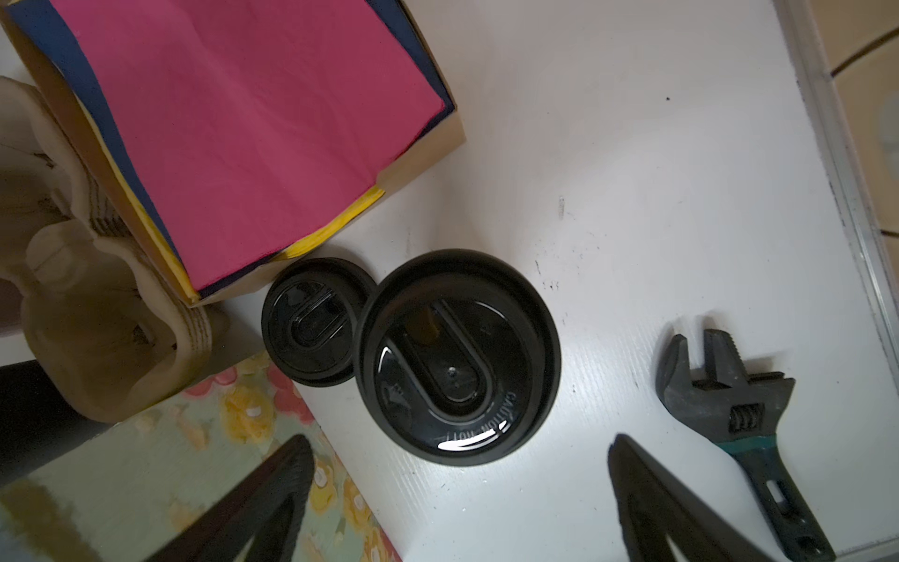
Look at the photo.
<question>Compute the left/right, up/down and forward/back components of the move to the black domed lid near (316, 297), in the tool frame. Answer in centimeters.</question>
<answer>The gripper should go 10.1 centimeters to the left, 2.5 centimeters down and 13.1 centimeters forward.</answer>
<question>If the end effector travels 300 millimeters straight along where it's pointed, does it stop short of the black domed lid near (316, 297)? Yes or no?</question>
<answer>No.</answer>
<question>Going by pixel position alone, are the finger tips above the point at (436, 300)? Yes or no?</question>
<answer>No.</answer>
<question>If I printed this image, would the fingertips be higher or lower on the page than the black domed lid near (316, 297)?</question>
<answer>In the image, the fingertips appear lower than the black domed lid near (316, 297).</answer>
